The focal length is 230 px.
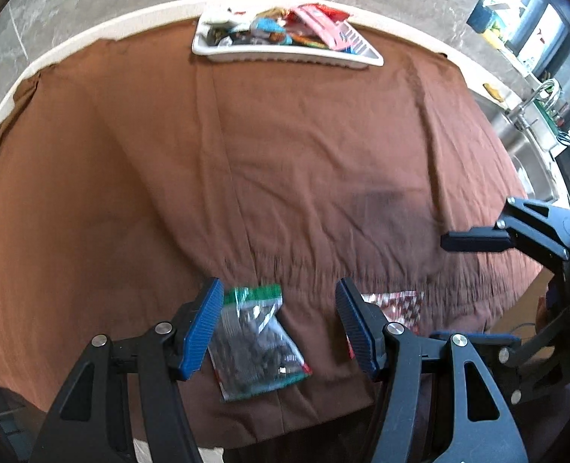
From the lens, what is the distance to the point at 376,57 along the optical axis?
27.5 cm

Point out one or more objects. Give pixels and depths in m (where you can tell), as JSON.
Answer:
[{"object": "brown cloth", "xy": [286, 151], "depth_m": 0.221}, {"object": "tap", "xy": [519, 114]}, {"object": "white tray", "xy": [286, 55], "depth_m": 0.259}, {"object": "green-topped clear snack bag", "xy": [258, 342]}]

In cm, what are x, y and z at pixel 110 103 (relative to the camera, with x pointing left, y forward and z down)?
(22.9, 20.7, -16.6)

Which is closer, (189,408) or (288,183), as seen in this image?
(189,408)

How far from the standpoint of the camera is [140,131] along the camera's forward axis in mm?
204

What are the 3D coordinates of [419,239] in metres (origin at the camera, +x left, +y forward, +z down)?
(-0.140, 0.215, 0.010)

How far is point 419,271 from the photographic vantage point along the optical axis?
0.667 feet

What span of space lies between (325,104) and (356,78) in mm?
100

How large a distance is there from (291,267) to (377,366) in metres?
0.13

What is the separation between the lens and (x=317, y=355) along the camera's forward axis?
0.556 feet

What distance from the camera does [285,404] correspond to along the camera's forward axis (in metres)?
0.15

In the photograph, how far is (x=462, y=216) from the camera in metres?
0.23

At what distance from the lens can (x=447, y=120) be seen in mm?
298

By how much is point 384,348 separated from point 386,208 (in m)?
0.18

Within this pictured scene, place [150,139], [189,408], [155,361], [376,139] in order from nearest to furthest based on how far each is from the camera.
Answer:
[155,361], [189,408], [150,139], [376,139]

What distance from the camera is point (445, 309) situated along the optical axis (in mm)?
194

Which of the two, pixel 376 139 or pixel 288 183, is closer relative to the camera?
pixel 288 183

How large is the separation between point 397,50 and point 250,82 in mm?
370
